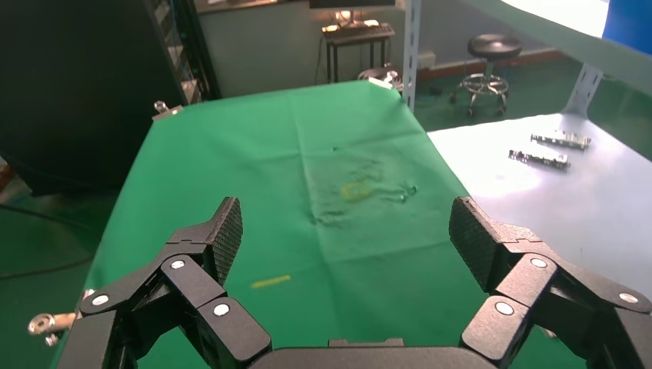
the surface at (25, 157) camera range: 1.64 m
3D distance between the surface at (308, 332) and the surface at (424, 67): 2.57 m
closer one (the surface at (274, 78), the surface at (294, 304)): the surface at (294, 304)
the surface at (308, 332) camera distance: 0.39 m
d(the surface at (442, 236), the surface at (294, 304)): 0.23 m
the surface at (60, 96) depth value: 1.49 m
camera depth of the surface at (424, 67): 2.58 m
